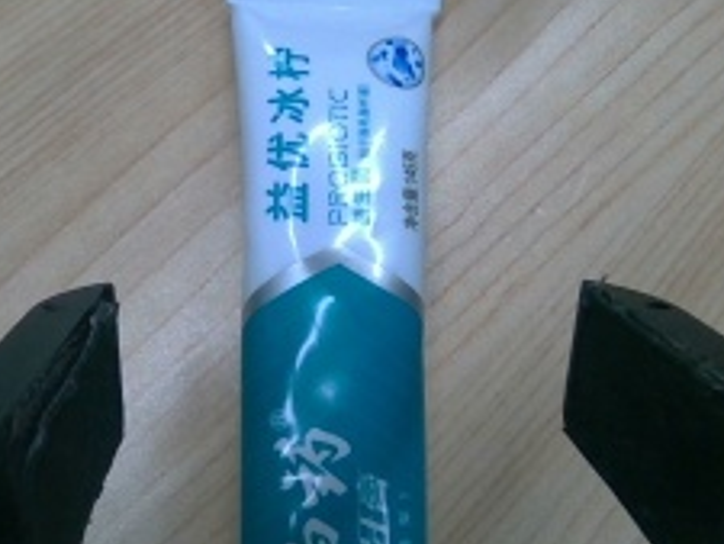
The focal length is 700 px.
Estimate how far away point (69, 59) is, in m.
0.158
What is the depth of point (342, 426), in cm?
12.1
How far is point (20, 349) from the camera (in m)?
0.080
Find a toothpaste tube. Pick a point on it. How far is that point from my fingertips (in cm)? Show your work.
Where the fingertips would meet: at (330, 336), depth ≈ 11.4 cm
Toothpaste tube: at (329, 37), depth ≈ 14.3 cm
Forward = object depth − fingertip depth = 14.3 − 11.4 = 2.9 cm
Right of the fingertips ≈ 0.3 cm
Down from the fingertips ≈ -5.9 cm
Distance = √(forward² + right² + down²) = √(2.9² + 0.3² + (-5.9)²) = 6.6 cm
